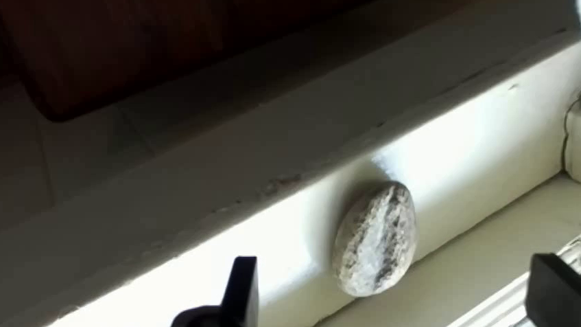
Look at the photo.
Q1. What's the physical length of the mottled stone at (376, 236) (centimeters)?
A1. 5.7 cm

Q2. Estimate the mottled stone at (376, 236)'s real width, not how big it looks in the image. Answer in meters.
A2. 0.038 m

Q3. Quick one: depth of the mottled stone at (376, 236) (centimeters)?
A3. 22.6 cm

